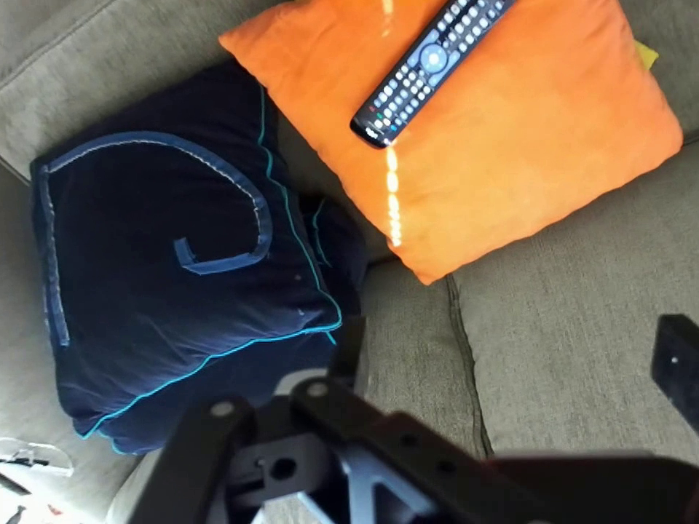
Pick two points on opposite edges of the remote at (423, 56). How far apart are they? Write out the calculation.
True span ≈ 4.7 cm
Edges: (411, 45), (447, 77)
Span in pixels = √((447 − 411)² + (77 − 45)²) = 48 px
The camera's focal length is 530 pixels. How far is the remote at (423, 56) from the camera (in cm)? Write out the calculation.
Distance from the camera = focal length × true span ÷ span in pixels = 530 × 4.7 ÷ 48 = 51.9 cm
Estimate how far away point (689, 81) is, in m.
0.749
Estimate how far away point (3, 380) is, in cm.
83.3
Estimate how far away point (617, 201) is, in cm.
74.3
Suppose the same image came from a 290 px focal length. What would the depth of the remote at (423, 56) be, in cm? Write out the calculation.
Distance from the camera = focal length × true span ÷ span in pixels = 290 × 4.7 ÷ 48 = 28.4 cm
